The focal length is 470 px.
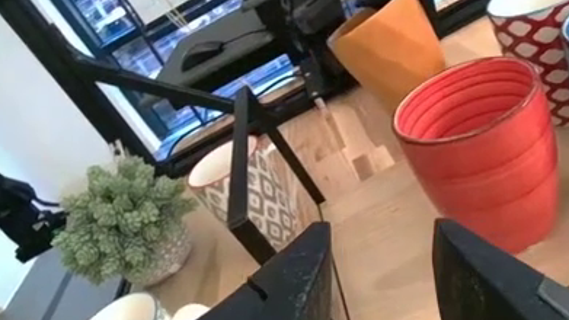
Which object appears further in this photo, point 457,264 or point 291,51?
point 291,51

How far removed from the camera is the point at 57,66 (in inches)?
28.84

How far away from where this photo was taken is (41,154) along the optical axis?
3336 millimetres

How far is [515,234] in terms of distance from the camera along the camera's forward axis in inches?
10.66

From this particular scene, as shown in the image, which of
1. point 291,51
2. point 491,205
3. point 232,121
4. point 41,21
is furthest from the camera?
point 291,51

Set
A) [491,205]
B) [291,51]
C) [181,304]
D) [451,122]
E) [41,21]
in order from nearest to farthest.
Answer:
[491,205] → [451,122] → [181,304] → [41,21] → [291,51]

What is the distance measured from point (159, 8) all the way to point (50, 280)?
190.2cm

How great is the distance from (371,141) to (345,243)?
0.231m

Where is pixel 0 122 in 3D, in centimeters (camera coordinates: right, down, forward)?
(-178.4, -23.6, 319.8)

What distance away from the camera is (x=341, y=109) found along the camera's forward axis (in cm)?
71.7

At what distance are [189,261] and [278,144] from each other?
0.771ft

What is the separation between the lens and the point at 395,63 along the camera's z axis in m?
0.387

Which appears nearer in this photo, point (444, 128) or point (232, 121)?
point (444, 128)

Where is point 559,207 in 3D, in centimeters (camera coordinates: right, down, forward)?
(18.5, 3.2, 29.9)

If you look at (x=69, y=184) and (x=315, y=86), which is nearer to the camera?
(x=315, y=86)

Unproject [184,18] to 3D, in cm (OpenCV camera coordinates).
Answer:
(-68.8, -99.1, 339.3)

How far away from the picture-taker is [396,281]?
0.326 meters

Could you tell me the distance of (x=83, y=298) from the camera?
2.597m

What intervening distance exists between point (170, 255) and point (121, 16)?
129.44 inches

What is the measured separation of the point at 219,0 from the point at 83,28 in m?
1.006

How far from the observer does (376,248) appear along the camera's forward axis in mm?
365

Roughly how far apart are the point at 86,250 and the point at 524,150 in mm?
432

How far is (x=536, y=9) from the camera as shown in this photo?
333 mm
